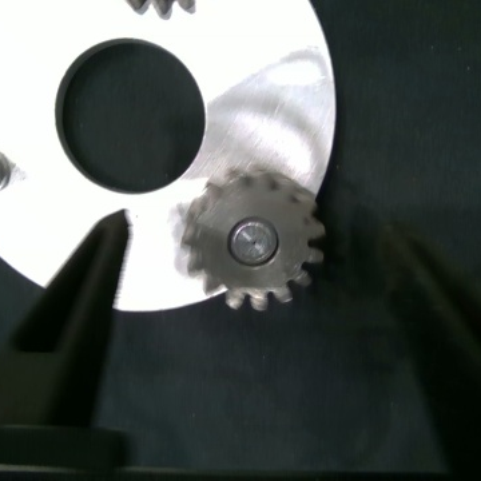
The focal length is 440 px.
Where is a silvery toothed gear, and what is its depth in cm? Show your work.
Location: (251, 225)
Endpoints: (253, 173), (253, 306)
Size in the image = 306 - 173 = 133 px
Physical size ≈ 4.1 cm
Distance = focal length · physical size / size in the image = 440 · 4.1 / 133 = 13.6 cm
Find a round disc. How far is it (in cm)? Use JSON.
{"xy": [249, 46], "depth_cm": 14.1}
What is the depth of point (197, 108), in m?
0.150
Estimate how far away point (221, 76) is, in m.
0.143
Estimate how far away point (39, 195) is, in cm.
15.3
